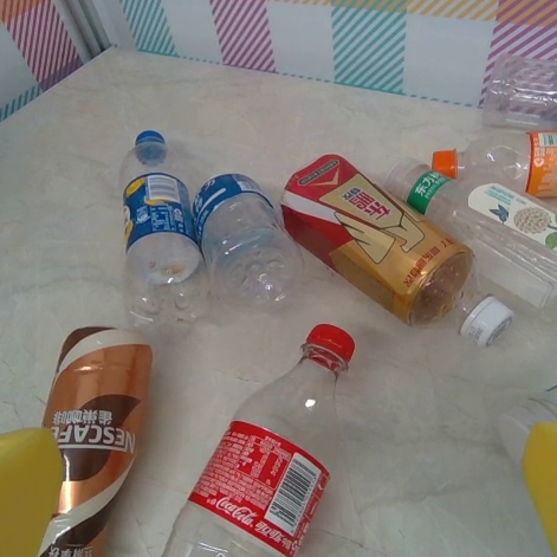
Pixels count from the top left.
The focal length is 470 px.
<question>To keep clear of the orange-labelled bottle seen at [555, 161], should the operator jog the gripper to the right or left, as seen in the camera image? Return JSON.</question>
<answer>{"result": "left"}</answer>
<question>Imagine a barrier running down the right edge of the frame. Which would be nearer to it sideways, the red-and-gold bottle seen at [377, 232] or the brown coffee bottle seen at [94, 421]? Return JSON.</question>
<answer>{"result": "the red-and-gold bottle"}</answer>
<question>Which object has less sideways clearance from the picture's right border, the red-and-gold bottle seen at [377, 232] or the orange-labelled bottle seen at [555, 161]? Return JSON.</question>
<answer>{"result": "the orange-labelled bottle"}</answer>
